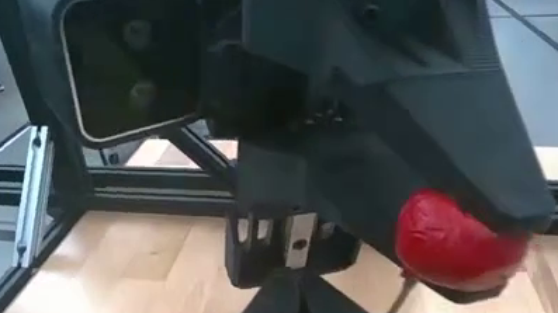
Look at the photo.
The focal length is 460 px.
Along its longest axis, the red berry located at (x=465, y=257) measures 2.3 centimeters.
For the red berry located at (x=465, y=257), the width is 1.4 centimeters.
